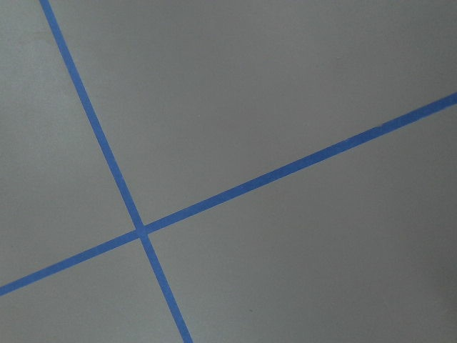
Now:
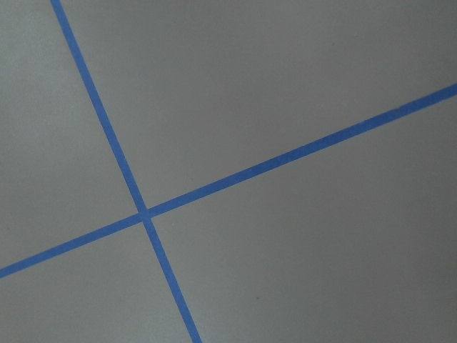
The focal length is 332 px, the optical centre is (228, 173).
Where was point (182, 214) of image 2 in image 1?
[177, 229]
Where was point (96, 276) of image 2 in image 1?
[95, 291]
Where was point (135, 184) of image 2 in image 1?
[132, 202]
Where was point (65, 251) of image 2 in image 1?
[66, 267]
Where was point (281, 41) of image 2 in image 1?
[268, 65]
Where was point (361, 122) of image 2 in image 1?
[346, 140]
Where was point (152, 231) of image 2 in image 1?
[149, 246]
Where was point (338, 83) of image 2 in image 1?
[322, 103]
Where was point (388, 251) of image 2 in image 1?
[375, 263]
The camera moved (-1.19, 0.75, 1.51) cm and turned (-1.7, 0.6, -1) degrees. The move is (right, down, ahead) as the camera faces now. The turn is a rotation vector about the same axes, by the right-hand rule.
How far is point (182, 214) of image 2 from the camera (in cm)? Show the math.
Same point in image 1: (177, 229)
Lens distortion: small
Corrected for the turn = (177, 229) rotated by (1.7, -0.6, 1) degrees = (173, 218)
Parallax in x = 173 - 182 = -9 px, too small to triangulate
Depth ≈ 34.4 cm
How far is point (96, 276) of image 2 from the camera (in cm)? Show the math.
Same point in image 1: (95, 291)
Lens distortion: small
Corrected for the turn = (95, 291) rotated by (1.7, -0.6, 1) degrees = (90, 278)
Parallax in x = 90 - 96 = -6 px, too small to triangulate
Depth ≈ 36.3 cm
